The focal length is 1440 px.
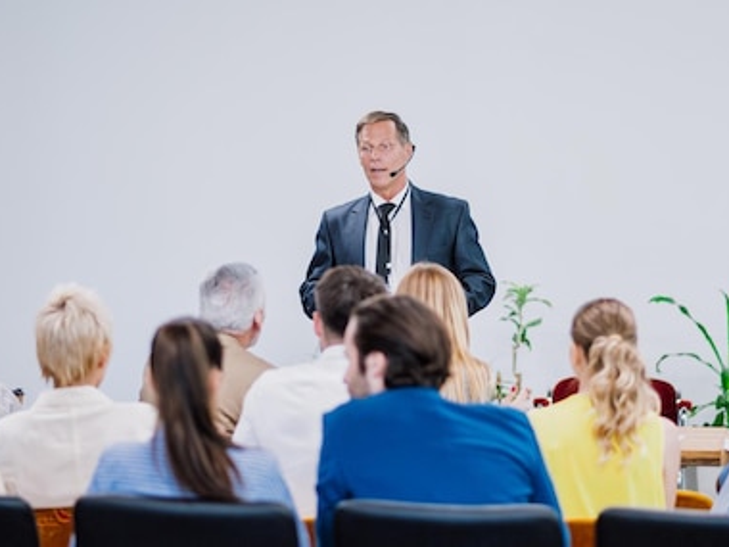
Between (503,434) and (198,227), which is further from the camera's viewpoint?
(198,227)

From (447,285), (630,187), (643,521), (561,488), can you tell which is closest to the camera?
(643,521)

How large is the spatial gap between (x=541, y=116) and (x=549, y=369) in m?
1.29

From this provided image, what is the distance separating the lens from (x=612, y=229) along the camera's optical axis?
7244 millimetres

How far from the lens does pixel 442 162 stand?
7.33 meters

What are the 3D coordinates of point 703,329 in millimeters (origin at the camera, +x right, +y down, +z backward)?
(1664, 274, -7005)

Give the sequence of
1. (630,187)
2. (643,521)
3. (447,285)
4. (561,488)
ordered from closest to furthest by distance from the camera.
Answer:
(643,521)
(561,488)
(447,285)
(630,187)

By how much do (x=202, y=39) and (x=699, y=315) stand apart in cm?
294

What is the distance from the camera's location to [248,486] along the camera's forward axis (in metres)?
2.61

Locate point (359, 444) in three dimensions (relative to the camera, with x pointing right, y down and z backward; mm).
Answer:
(-9, 332, -2794)

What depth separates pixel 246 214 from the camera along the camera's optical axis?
754cm

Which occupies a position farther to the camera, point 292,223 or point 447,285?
point 292,223

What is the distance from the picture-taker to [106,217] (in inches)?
302

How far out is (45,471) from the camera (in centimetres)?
329

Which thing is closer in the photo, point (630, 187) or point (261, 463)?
point (261, 463)

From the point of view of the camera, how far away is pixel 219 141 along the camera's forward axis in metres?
7.56

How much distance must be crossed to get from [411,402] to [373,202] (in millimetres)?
3103

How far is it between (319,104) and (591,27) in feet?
4.75

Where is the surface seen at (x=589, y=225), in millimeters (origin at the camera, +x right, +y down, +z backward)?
(1145, -244, -7265)

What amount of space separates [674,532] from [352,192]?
16.6 ft

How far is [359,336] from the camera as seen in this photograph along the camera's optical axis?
9.45 feet

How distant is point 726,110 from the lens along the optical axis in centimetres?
711

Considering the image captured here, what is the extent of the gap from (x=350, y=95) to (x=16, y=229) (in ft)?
6.34
